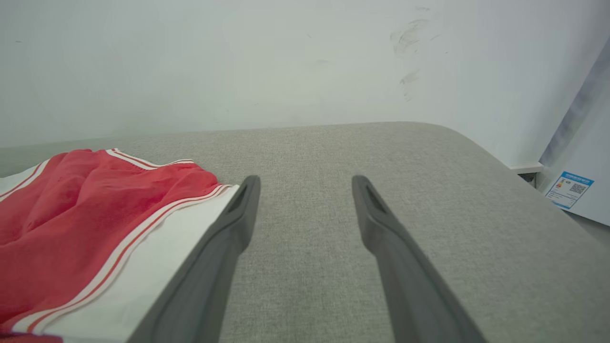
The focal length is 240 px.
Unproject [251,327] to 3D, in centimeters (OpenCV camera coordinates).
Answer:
(-3.3, 10.1, 14.4)

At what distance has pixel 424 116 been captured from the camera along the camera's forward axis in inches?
23.87

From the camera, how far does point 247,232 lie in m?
0.08

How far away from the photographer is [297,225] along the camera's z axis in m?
0.21

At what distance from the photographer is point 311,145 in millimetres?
332

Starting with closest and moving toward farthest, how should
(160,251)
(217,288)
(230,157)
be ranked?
(217,288) < (160,251) < (230,157)

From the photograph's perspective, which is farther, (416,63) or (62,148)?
(416,63)

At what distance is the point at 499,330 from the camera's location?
0.14 meters

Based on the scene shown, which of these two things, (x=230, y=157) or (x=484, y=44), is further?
(x=484, y=44)

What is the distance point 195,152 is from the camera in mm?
318

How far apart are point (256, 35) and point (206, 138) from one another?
26.3 cm

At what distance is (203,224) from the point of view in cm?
17.2

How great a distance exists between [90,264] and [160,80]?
489 mm

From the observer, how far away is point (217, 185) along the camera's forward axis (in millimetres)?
240

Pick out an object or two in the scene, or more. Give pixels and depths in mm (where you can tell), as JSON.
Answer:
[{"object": "garment", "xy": [71, 224], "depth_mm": 147}, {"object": "blue label", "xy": [569, 190]}, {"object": "white wall", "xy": [238, 62], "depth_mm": 508}]

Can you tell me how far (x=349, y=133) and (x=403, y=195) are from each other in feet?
0.51

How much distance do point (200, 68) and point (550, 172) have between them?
1039 mm

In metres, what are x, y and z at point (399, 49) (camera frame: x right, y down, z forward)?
(0.213, -0.265, 0.512)
